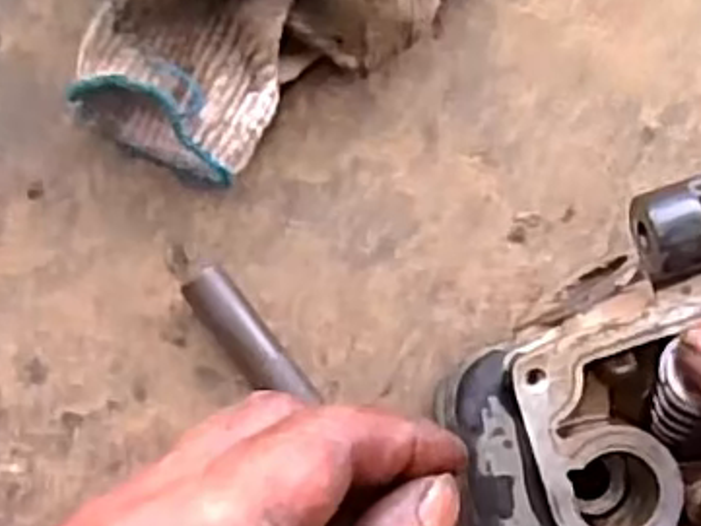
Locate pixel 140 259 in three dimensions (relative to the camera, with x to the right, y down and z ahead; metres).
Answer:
(-0.073, -0.001, 0.400)

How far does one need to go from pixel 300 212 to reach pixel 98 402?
0.097 meters

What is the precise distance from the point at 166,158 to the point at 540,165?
133 mm

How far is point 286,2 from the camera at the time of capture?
0.381m

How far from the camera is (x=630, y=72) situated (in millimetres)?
408

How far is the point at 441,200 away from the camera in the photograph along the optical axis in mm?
403

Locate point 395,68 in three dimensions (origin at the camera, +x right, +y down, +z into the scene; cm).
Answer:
(1.7, -6.9, 40.6)

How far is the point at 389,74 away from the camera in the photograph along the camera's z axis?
0.406 metres

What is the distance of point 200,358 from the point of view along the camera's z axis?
39.6cm

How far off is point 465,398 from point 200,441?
0.102 metres

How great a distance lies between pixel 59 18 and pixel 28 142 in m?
0.045

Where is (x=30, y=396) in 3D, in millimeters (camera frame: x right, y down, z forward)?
(-112, 47, 396)

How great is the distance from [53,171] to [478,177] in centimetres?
15.0

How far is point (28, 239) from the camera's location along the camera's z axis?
0.399m

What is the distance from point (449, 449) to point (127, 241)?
17.6 centimetres

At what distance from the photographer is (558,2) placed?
1.342 ft

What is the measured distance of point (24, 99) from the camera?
15.81 inches

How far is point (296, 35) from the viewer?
0.391 metres
